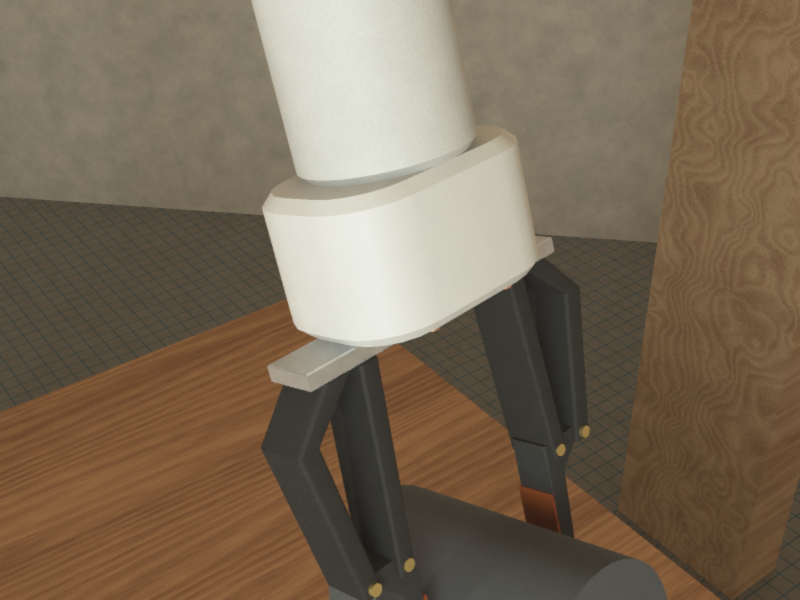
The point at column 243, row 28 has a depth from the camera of 2.69 metres.
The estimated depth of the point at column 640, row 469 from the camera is 1.94 metres.
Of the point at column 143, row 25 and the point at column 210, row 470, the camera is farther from the point at column 143, row 25.
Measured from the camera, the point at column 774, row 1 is 1.39 metres away.
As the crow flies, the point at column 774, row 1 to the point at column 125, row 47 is 1.82 metres.
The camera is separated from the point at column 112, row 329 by 2.54 metres.
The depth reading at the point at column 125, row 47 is 2.76 metres.
